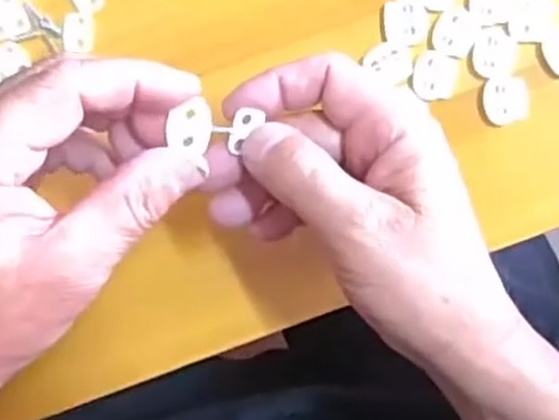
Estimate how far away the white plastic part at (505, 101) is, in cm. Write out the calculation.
Edge pixels: (504, 77), (504, 126)
Physical span ≈ 2.3 cm
Span in pixels = 126 - 77 = 49 px
Focal length ≈ 770 px
Distance from the camera = focal length * physical span / span in pixels = 770 * 2.3 / 49 = 36.1 cm
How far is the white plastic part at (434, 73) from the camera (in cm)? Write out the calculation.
Edge pixels: (430, 50), (430, 102)
Physical span ≈ 2.4 cm
Span in pixels = 102 - 50 = 52 px
Distance from the camera = focal length * physical span / span in pixels = 770 * 2.4 / 52 = 35.5 cm
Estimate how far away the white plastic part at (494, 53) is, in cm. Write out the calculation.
Edge pixels: (495, 26), (494, 77)
Physical span ≈ 2.4 cm
Span in pixels = sqrt((495 - 494)^2 + (77 - 26)^2) = 51 px
Distance from the camera = focal length * physical span / span in pixels = 770 * 2.4 / 51 = 36.2 cm
